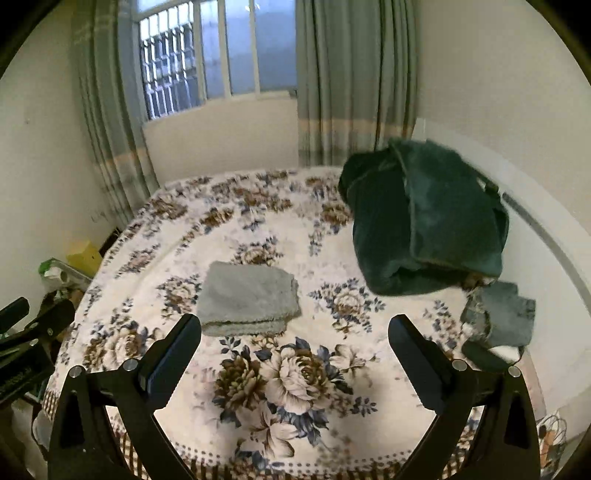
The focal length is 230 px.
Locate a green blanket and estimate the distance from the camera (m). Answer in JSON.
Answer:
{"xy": [425, 222], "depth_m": 0.603}

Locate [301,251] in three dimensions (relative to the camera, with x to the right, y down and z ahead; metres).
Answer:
(0.028, 0.012, 0.910)

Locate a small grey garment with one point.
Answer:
[499, 314]

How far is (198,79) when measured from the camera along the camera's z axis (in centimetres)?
138.4

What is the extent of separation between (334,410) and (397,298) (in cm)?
43.3

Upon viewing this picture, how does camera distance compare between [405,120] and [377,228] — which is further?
[405,120]

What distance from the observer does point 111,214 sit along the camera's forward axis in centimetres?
181.0

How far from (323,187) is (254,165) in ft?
2.559

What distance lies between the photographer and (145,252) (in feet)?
3.081

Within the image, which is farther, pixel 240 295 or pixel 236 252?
pixel 236 252

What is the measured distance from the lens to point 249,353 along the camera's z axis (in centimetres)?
59.7

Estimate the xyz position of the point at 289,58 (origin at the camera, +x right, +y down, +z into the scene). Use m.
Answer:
(-0.040, -1.467, 1.299)

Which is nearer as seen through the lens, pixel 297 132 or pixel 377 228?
pixel 377 228

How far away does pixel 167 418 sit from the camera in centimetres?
41.1

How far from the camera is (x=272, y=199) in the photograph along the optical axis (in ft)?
3.952

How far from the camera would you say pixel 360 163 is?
962 mm

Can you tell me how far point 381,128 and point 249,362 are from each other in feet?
5.489

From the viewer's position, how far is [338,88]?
128.1 centimetres

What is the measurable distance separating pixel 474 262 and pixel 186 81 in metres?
2.285
